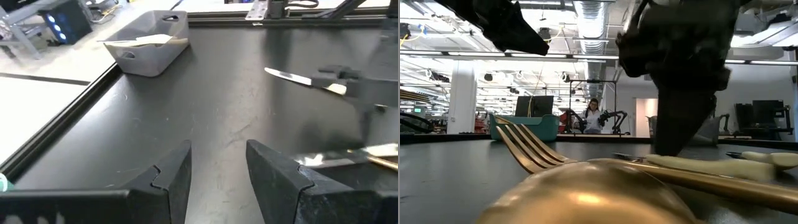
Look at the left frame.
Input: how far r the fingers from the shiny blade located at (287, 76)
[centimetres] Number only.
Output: 34.7
